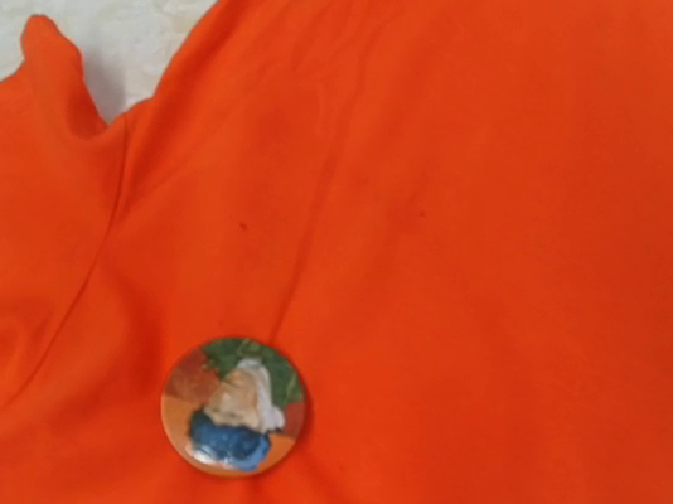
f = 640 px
Q: Does point 518,450 appear deeper in the image than point 509,34? Return a boolean.
A: False
Q: Is the separation between point 138,131 and the camera under 110 mm? Return a boolean.
A: False
Q: Say the depth of point 62,86. I need it in millimetres. No need to be exact.
A: 232 mm.
Q: Straight-line distance, point 119,90 to point 34,299? I need it in millimetres. No need to be exact.
A: 97 mm.
Q: Depth check: is point 119,90 in front of point 34,299 from the camera's point of view? Return a boolean.
A: False
Q: Tell me the distance from the viewpoint to point 149,321. I need it in millimetres. No need to be exact.
A: 207 mm.
